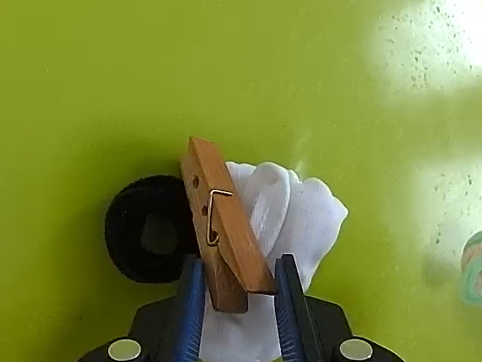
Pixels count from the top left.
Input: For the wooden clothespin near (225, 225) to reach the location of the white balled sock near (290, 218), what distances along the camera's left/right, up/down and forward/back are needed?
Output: Right 0.020 m, up 0.000 m, forward 0.012 m.
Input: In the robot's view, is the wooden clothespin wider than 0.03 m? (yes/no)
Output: No.
